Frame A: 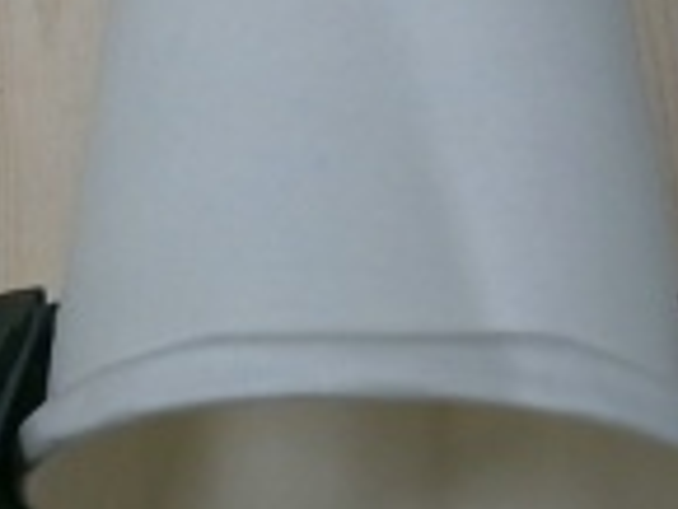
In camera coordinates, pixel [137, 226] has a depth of 3 inches.
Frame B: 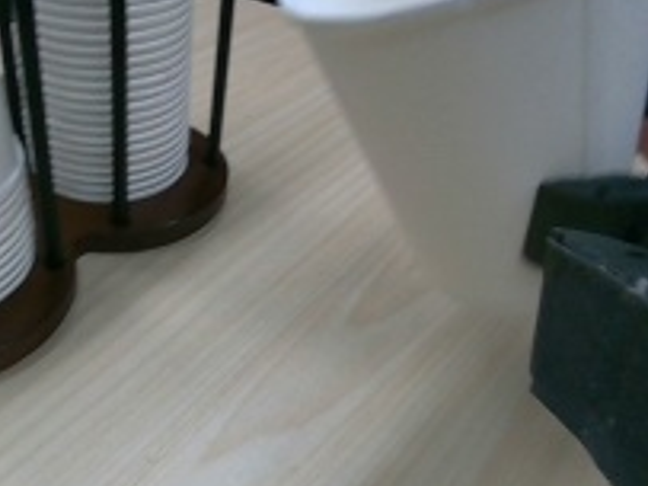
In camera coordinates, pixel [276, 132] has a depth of 15 inches.
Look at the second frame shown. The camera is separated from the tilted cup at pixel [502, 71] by 6 inches.
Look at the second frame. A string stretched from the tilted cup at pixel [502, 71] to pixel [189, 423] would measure 6 inches.
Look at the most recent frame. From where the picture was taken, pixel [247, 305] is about 11 inches away.
